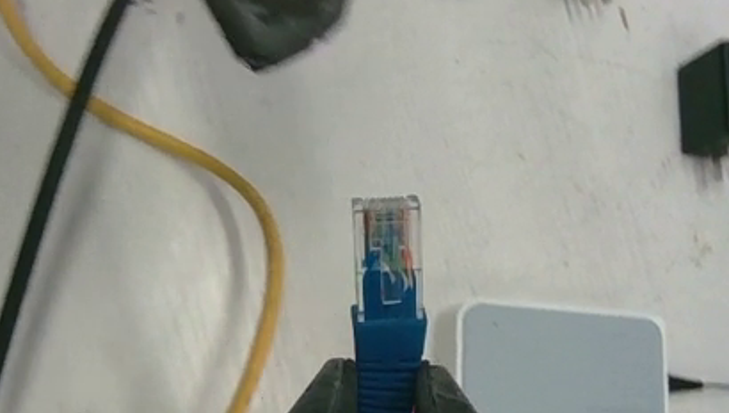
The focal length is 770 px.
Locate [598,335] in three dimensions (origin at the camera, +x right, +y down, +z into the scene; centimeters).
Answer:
(10.1, 5.6, 32.6)

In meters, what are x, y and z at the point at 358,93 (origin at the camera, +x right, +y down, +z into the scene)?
(-0.002, -0.049, 0.344)

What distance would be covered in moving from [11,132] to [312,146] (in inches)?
4.51

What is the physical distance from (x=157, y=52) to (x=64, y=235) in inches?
3.27

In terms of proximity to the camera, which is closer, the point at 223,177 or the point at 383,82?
the point at 223,177

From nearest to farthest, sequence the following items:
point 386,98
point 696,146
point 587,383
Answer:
point 587,383
point 386,98
point 696,146

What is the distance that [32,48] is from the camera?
0.298 m

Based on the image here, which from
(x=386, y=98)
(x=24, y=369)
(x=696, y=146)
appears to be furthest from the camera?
(x=696, y=146)

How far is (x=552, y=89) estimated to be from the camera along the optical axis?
37.8 centimetres

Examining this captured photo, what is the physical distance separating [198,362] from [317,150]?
0.331 ft

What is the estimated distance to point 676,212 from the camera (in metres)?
0.383

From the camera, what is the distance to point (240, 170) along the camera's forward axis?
1.044 feet

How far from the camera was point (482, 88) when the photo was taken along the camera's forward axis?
0.366 metres

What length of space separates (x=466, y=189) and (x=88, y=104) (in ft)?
0.531

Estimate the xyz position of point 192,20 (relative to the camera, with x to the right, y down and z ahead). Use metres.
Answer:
(-0.070, -0.076, 0.329)

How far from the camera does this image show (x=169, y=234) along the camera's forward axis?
0.994 ft

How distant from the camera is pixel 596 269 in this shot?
0.359 meters

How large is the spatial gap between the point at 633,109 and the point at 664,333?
119mm

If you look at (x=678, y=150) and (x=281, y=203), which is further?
(x=678, y=150)

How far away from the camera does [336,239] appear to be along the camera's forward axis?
12.73 inches

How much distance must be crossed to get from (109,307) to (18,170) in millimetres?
60

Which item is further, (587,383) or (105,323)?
(587,383)

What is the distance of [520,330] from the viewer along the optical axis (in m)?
0.314
